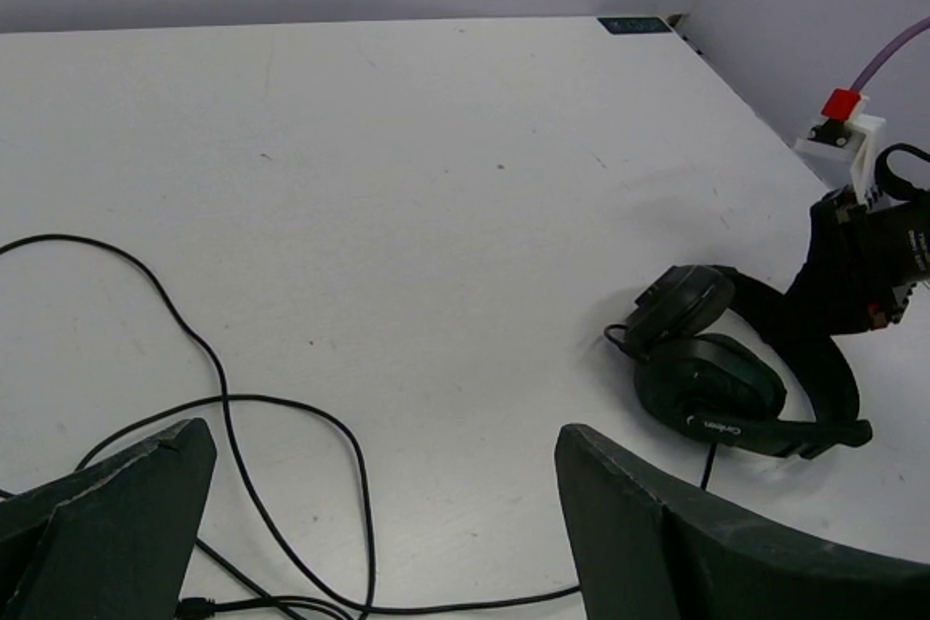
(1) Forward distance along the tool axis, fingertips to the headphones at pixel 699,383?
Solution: Approximately 174 mm.
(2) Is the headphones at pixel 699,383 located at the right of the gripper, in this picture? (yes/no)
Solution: Yes.
